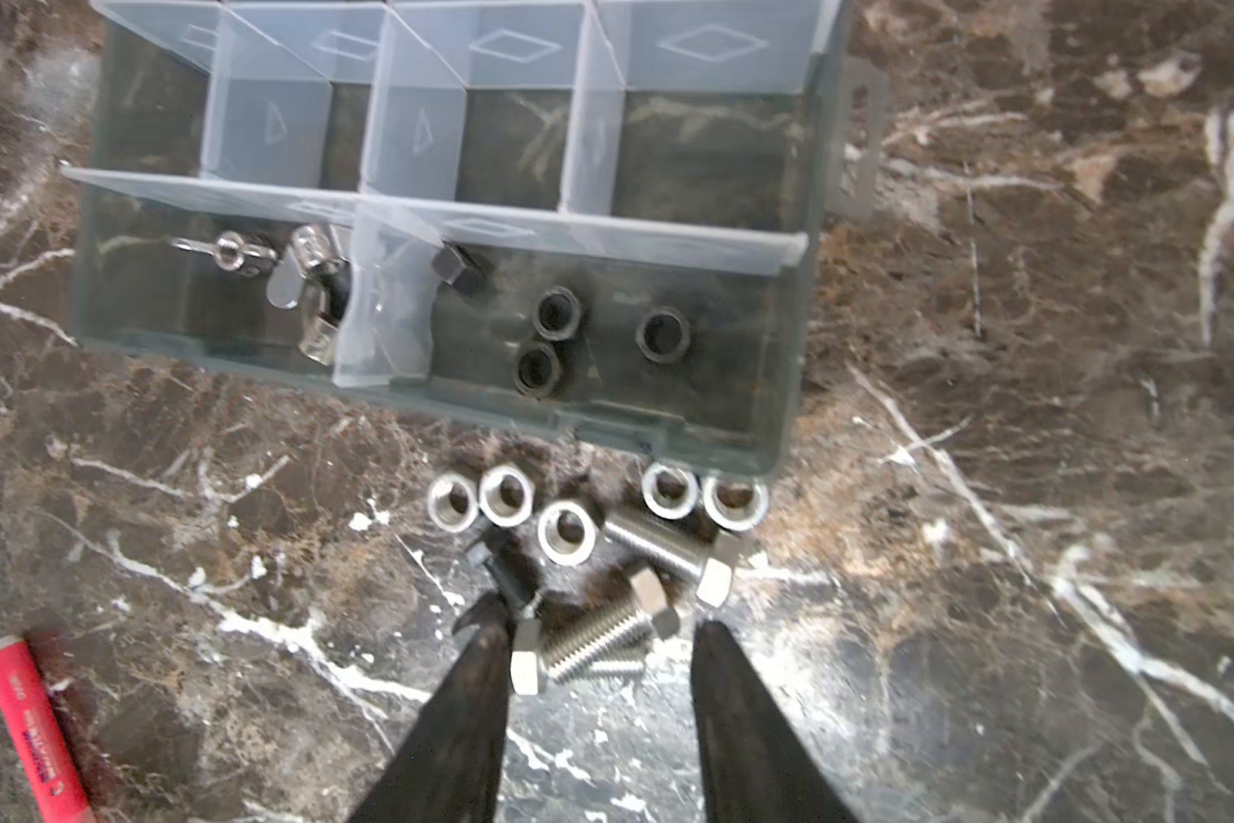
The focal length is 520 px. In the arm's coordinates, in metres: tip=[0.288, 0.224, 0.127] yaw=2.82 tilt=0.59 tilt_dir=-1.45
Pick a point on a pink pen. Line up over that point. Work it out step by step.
Pink pen: at (33, 724)
Where the gripper would land: (673, 516)
Error right in the image ≈ -0.342 m
Error up in the image ≈ -0.120 m
Image right, in the arm's axes = (cos(yaw), sin(yaw)) = (cos(2.82), sin(2.82)) = (-0.949, 0.316)
Image up, in the arm's axes = (-sin(yaw), cos(yaw)) = (-0.316, -0.949)
Move = error right · image right + error up · image up = -0.342 · (-0.949, 0.316) + (-0.120) · (-0.316, -0.949) = (0.362, 0.006) m
New position = tip + move = (0.288, 0.224) + (0.362, 0.006) = (0.650, 0.230) m
Length of the move = √(0.362² + 0.006²) = 0.362 m
Lined up already (within 0.02 m)? 0.362 ≥ 0.02, so no
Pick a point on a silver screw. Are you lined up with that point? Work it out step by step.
Silver screw: at (600, 640)
Where the gripper would land: (673, 516)
Error right in the image ≈ -0.026 m
Error up in the image ≈ -0.039 m
Image right, in the arm's axes = (cos(yaw), sin(yaw)) = (cos(2.82), sin(2.82)) = (-0.949, 0.316)
Image up, in the arm's axes = (-sin(yaw), cos(yaw)) = (-0.316, -0.949)
Move = error right · image right + error up · image up = -0.026 · (-0.949, 0.316) + (-0.039) · (-0.316, -0.949) = (0.037, 0.029) m
New position = tip + move = (0.288, 0.224) + (0.037, 0.029) = (0.325, 0.253) m
Length of the move = √(0.037² + 0.029²) = 0.047 m
Lined up (within 0.02 m)? 0.047 ≥ 0.02, so no
